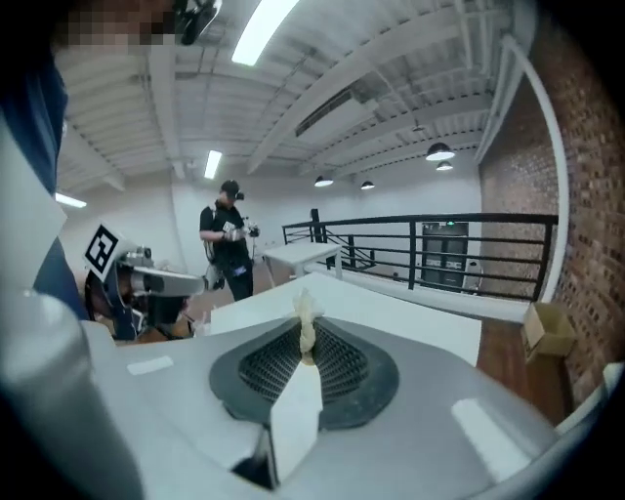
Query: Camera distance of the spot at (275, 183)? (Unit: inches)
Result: 160.1in.
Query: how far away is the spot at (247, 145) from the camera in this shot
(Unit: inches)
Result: 102.4in.
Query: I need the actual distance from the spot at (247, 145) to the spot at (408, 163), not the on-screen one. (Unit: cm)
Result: 508.2cm.
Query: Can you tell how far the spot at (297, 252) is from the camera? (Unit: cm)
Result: 142.5cm.
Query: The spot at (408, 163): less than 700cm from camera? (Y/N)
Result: Y.
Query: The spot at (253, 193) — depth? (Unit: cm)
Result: 377.3cm.
